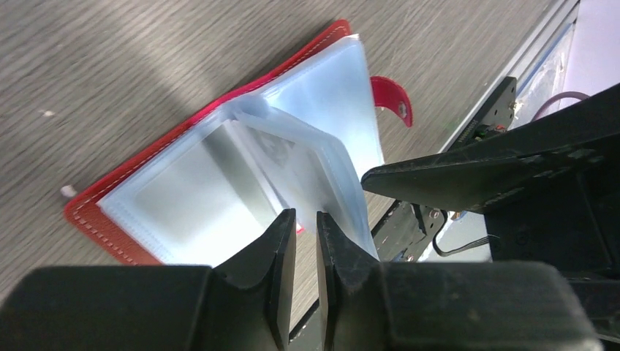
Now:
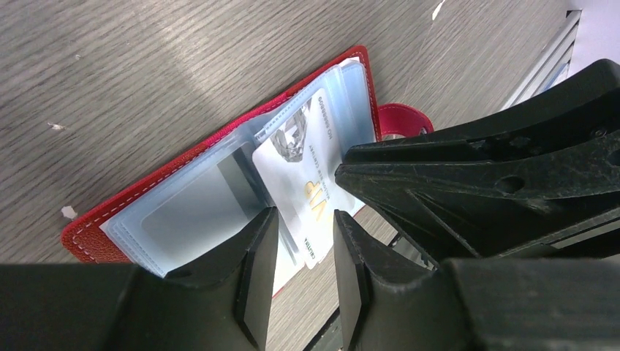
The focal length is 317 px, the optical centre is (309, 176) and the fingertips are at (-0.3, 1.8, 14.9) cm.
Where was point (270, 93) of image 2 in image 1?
[251, 72]
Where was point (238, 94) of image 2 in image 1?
[219, 74]
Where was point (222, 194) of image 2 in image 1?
[208, 169]
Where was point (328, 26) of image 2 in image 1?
[305, 2]
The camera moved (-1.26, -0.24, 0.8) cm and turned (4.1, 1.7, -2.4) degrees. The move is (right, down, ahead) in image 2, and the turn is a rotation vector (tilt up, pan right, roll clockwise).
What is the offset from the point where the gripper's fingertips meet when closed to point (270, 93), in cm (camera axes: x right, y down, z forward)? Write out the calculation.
In image 1: (251, 72)
Lens distortion: small
Corrected for the turn = (251, 72) rotated by (-4.1, -1.7, 2.4) degrees = (246, 94)
Parallax in x = 246 - 270 = -24 px
Pixels from centre = 246 - 309 = -63 px
Depth = (focal length * move right - pixels from centre * move ahead) / parallax = (317 * (-1.26) - (-63) * 0.8) / (-24) = (-399.42 - (-50.4)) / (-24) = -349.02 / (-24) = 14.5 cm
Right of the camera = (x - centre x) * depth / focal length = (270 - 309) * 14.5 / 317 = -1.8 cm
Down from the camera = (y - centre y) * depth / focal length = (93 - 176) * 14.5 / 317 = -3.8 cm
From the fingertips = (right, down, depth) - fingertips = (-1.8, -3.8, 14.5) - (-0.3, 1.8, 14.9) = (-1.5, -5.6, -0.4) cm
Between the fingers? no
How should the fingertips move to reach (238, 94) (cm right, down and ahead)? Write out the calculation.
In image 1: (219, 74)
Lens distortion: small
Corrected for the turn = (219, 74) rotated by (-4.1, -1.7, 2.4) degrees = (215, 94)
Parallax in x = 215 - 238 = -23 px
Pixels from centre = 215 - 309 = -94 px
Depth = (focal length * move right - pixels from centre * move ahead) / parallax = (317 * (-1.26) - (-94) * 0.8) / (-23) = (-399.42 - (-75.2)) / (-23) = -324.22 / (-23) = 14.1 cm
Right of the camera = (x - centre x) * depth / focal length = (238 - 309) * 14.1 / 317 = -3.2 cm
Down from the camera = (y - centre y) * depth / focal length = (94 - 176) * 14.1 / 317 = -3.6 cm
From the fingertips = (right, down, depth) - fingertips = (-3.2, -3.6, 14.1) - (-0.3, 1.8, 14.9) = (-2.9, -5.4, -0.8) cm
Between the fingers? no
